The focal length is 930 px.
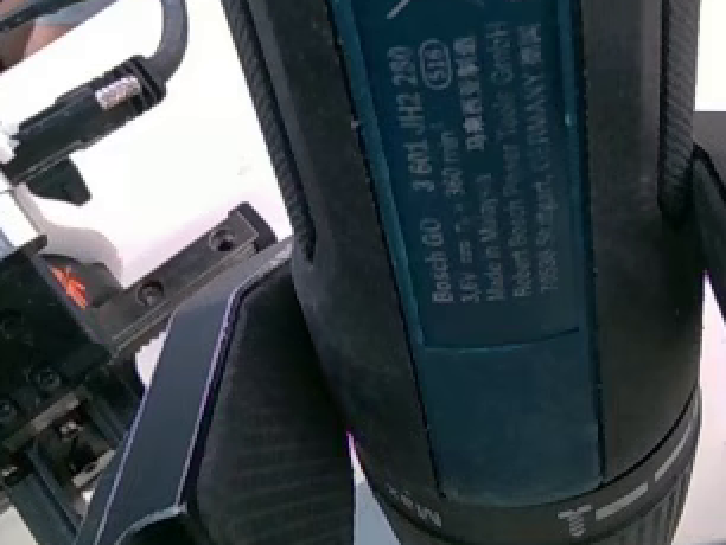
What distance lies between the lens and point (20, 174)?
16.5cm

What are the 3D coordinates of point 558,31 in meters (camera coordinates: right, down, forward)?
(0.012, -0.015, 0.057)

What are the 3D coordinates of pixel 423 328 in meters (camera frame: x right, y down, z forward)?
(0.005, 0.004, 0.071)

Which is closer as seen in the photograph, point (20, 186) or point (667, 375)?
point (667, 375)

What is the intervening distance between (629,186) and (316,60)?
0.024 meters

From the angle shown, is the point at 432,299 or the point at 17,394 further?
the point at 17,394

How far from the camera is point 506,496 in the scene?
0.083m

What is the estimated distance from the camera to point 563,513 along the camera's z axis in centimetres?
8.4

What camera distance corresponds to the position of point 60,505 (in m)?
0.186

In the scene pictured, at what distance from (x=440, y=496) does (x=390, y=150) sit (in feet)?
0.121

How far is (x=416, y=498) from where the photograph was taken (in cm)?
8.8

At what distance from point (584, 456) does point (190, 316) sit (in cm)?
3.5

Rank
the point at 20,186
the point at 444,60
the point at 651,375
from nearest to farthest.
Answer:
the point at 444,60
the point at 651,375
the point at 20,186

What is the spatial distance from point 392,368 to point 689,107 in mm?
31

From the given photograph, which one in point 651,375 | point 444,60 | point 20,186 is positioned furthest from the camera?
point 20,186

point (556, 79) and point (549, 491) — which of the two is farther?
point (549, 491)

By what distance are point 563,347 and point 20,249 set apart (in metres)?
0.111

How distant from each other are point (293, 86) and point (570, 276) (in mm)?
24

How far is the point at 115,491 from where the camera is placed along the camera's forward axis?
66mm

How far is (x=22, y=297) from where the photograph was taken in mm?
178

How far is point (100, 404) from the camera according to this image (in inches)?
7.43

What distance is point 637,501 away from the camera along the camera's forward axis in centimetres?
8.6

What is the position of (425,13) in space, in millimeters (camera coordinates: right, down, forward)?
(4, -16, 57)
